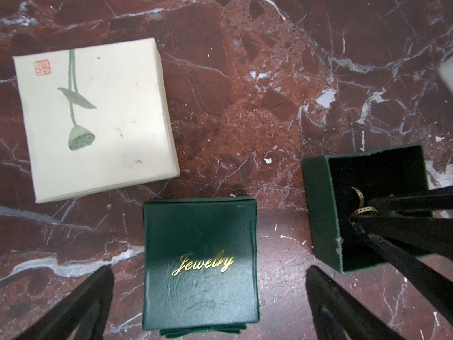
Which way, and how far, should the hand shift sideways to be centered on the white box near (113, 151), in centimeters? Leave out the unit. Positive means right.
-6.2
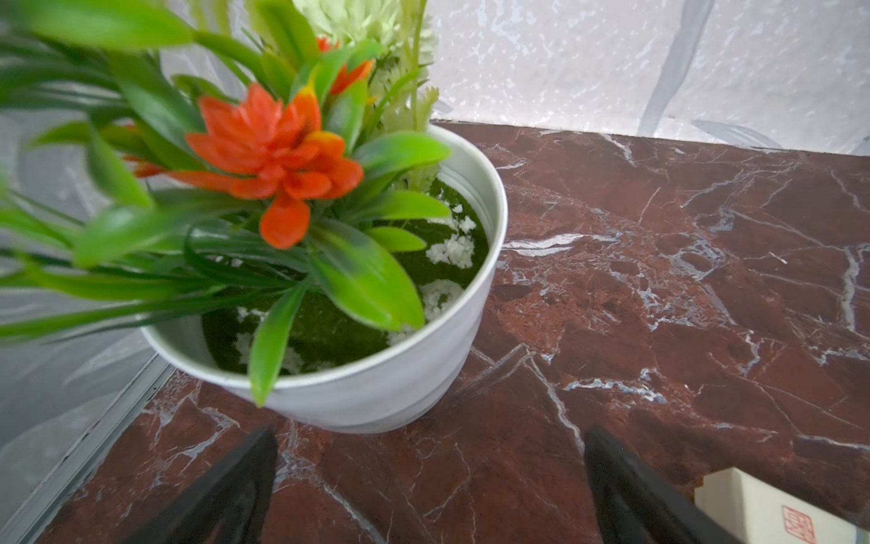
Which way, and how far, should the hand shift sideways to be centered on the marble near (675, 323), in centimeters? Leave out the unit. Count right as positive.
16.1
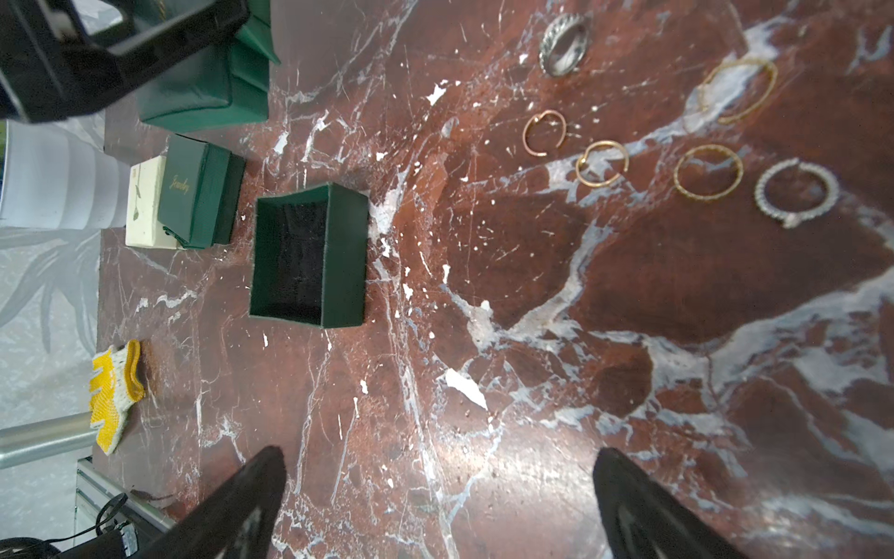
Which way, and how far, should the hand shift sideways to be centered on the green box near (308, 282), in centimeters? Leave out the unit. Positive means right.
-8.9
